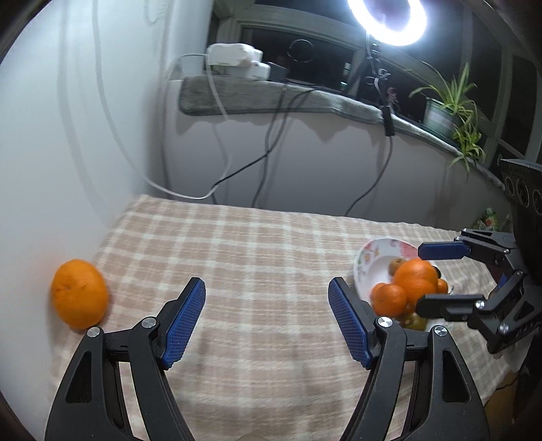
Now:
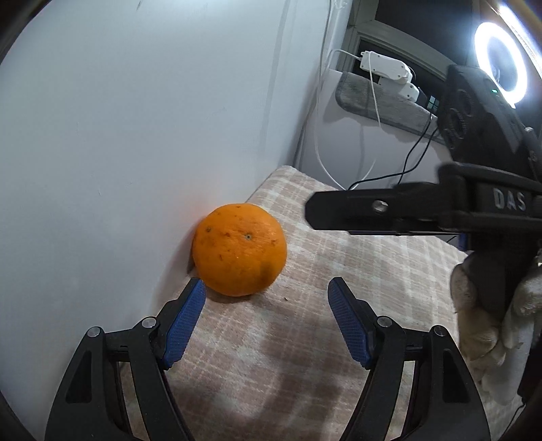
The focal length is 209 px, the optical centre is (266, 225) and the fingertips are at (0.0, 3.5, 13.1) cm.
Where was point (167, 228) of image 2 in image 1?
[30, 292]
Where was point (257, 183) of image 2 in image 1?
[109, 223]
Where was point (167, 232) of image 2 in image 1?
[31, 294]
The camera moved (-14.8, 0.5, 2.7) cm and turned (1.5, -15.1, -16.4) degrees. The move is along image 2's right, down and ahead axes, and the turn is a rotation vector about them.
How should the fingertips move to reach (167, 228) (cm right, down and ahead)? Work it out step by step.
Match in image 1: (30, 292)
Lens distortion: too large to triangulate
Depth by eye ~ 11.7 cm
Right of the camera ~ -6.1 cm
Down from the camera ~ 0.2 cm
From the fingertips = (right, down, depth) - fingertips = (-6.1, 0.2, 11.7) - (0.0, 3.5, 13.1) = (-6.1, -3.3, -1.4) cm
Between the fingers? no
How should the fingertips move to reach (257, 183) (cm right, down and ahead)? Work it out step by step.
Match in image 1: (109, 223)
Lens distortion: too large to triangulate
Depth by eye ~ 26.6 cm
Right of the camera ~ -1.2 cm
Down from the camera ~ -5.5 cm
From the fingertips = (right, down, depth) - fingertips = (-1.2, -5.5, 26.6) - (0.0, 3.5, 13.1) = (-1.2, -9.0, 13.5) cm
Between the fingers? no
